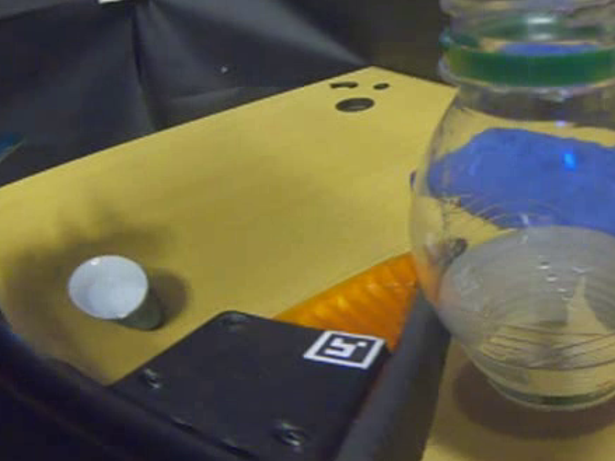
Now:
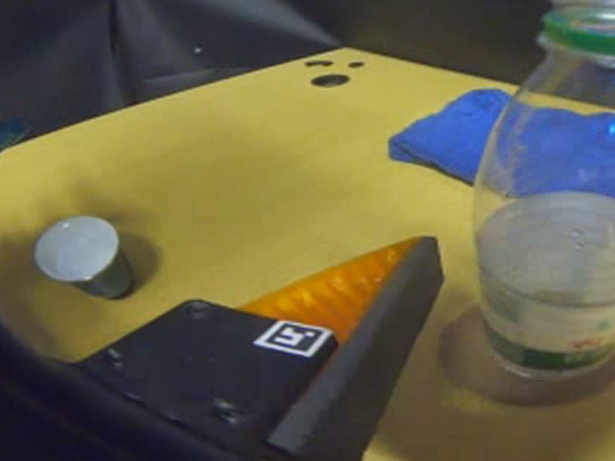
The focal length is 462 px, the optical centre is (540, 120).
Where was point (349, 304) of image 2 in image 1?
on the gripper
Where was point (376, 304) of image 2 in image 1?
on the gripper
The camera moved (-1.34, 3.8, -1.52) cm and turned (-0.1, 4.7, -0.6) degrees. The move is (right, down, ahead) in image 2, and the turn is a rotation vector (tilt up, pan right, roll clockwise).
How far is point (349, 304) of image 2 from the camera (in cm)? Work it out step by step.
Match in image 1: it moves with the camera, so can't triangulate
Depth: about 10.1 cm
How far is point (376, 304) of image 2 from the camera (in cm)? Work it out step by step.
Match in image 1: it moves with the camera, so can't triangulate
Depth: about 10.0 cm
